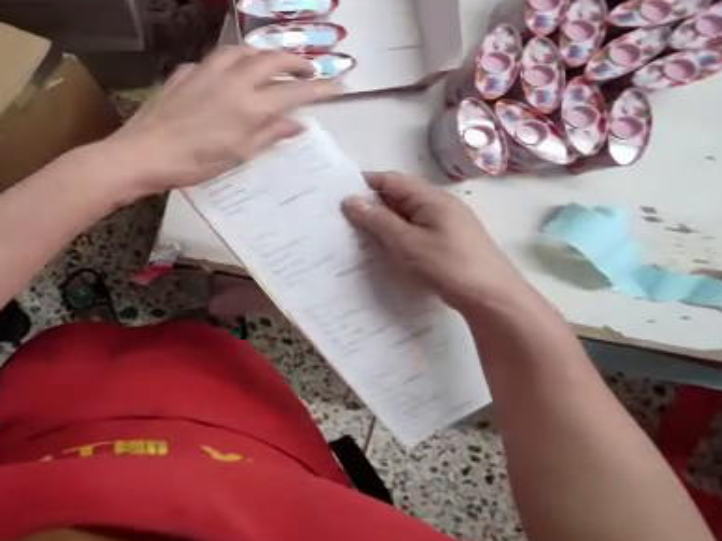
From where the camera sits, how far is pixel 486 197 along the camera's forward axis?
2.072ft

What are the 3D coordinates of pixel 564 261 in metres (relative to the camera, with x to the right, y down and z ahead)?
(0.180, -0.018, 0.662)

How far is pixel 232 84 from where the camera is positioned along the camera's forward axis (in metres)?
0.297

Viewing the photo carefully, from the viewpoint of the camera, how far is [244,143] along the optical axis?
0.300m

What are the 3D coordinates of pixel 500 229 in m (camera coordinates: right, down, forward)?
(0.124, -0.057, 0.641)

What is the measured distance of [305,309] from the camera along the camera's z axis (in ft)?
1.337

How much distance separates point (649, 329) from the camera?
0.682 meters

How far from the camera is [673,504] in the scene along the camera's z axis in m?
0.378

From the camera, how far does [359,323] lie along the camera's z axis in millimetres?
424

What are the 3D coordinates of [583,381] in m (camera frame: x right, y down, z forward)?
(0.108, 0.074, 0.384)

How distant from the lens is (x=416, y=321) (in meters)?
0.440

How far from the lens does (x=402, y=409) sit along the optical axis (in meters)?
0.448
